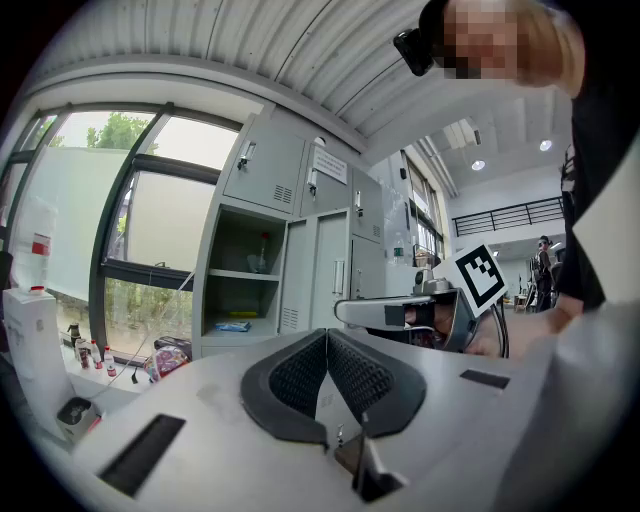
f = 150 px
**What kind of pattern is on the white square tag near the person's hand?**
A black-and-white blocky marker pattern

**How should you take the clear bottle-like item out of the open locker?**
Grip it gently around its body, keep it upright, and draw it straight out without hitting the shelf or door.

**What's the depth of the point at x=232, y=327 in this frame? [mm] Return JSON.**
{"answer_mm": 454}

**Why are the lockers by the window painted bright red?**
They aren't red; they're grey.

